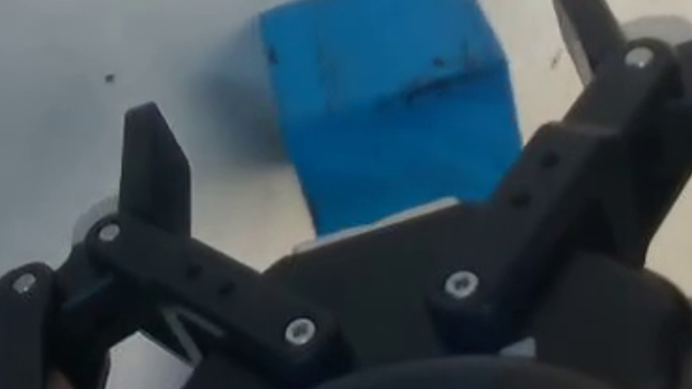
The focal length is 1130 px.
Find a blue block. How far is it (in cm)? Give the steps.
Position in the image: (391, 86)
Endpoints: (277, 122), (506, 65)
Apparent size = sqrt((506 - 277)^2 + (122 - 65)^2) = 236 px
True size: about 4.9 cm
Depth = focal length * true size / apparent size = 1130 * 4.9 / 236 = 23.5 cm
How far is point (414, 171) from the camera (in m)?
0.251
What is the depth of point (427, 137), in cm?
24.6
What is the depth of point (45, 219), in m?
0.316
